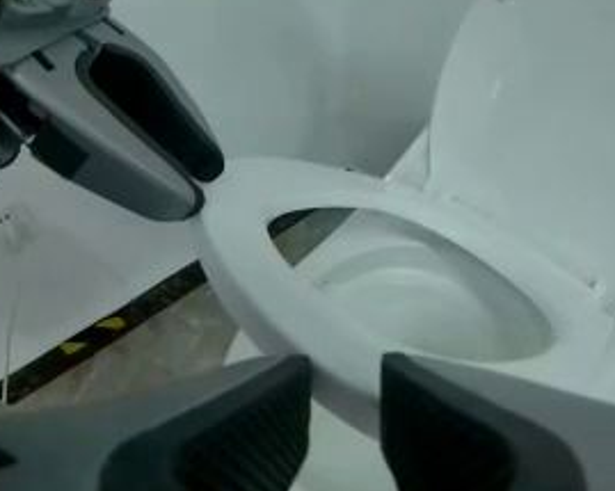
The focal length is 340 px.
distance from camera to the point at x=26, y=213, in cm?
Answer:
It's roughly 58.0 cm from the lens.
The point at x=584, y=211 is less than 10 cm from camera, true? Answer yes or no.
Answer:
no
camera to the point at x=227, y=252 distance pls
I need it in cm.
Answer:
The point at x=227, y=252 sits about 15.7 cm away.
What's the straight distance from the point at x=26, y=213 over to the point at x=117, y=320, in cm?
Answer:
approx 34.6 cm
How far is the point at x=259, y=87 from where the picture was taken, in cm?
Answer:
Looks like 78.4 cm.
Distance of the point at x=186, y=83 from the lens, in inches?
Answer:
I'd say 26.0 in.
